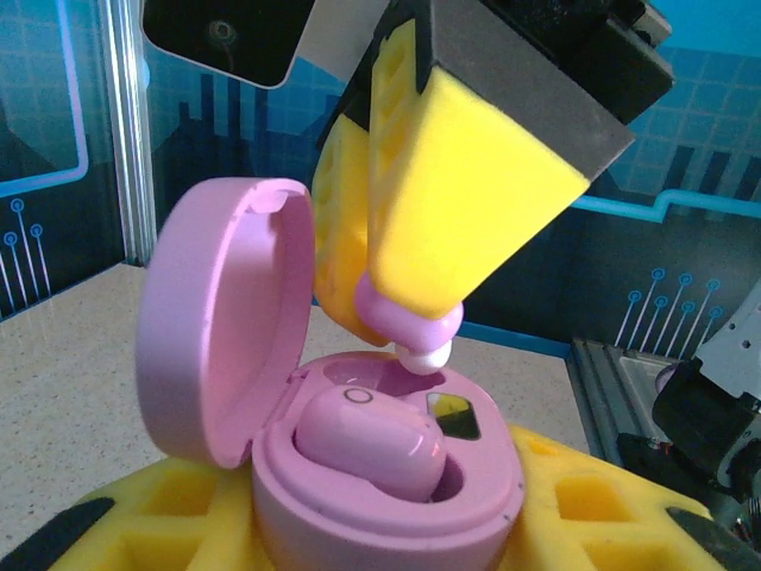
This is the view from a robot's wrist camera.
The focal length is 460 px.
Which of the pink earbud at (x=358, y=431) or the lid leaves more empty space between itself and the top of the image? the pink earbud
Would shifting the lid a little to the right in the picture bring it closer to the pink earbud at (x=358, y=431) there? yes
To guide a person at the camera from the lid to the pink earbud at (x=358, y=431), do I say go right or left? right
